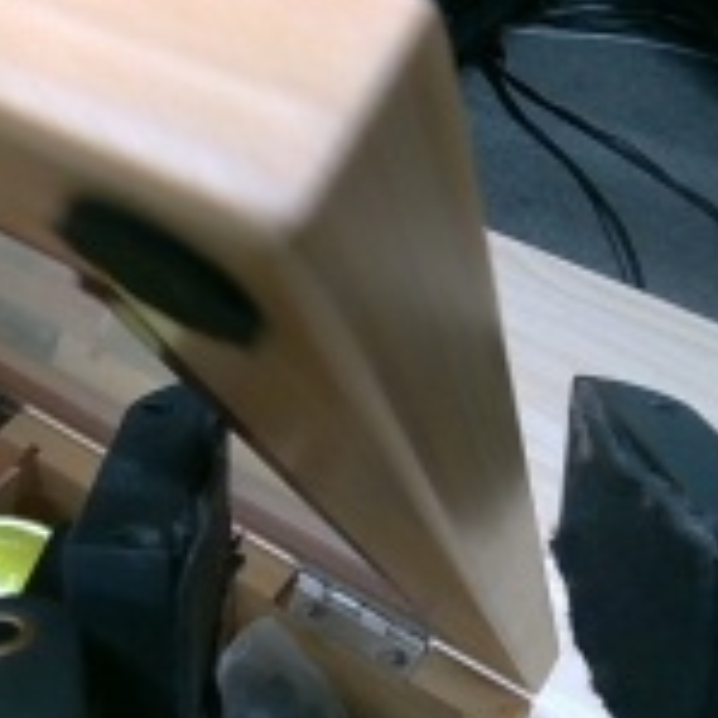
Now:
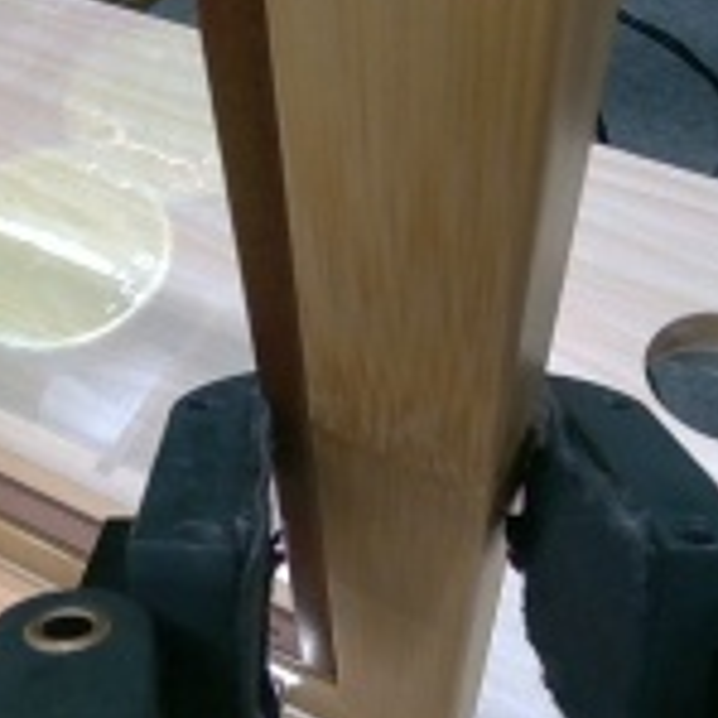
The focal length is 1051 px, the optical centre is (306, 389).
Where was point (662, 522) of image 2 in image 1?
on the gripper
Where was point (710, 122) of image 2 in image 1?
out of view
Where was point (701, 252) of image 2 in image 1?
out of view
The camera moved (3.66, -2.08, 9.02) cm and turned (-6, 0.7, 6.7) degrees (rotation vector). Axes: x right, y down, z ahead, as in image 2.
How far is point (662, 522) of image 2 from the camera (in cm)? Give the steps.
In image 1: it moves with the camera, so can't triangulate
Depth by eye: about 7.4 cm
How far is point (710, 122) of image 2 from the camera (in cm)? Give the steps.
In image 1: out of view, so can't triangulate
Depth by eye: about 136.8 cm
